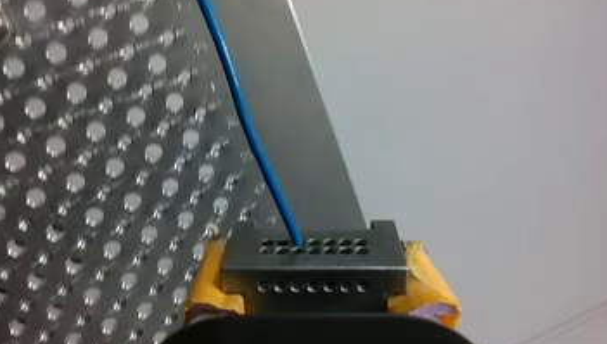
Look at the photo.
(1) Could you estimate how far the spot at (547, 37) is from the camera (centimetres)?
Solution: 31.6 centimetres or so.
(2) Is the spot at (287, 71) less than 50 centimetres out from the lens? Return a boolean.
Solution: True
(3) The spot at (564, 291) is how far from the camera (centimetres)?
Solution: It's about 36.4 centimetres away.
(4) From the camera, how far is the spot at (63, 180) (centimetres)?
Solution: I'd estimate 25.7 centimetres.
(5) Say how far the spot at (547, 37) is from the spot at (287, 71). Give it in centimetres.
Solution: I'd say 16.5 centimetres.
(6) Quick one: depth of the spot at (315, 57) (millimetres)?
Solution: 277 millimetres from the camera.
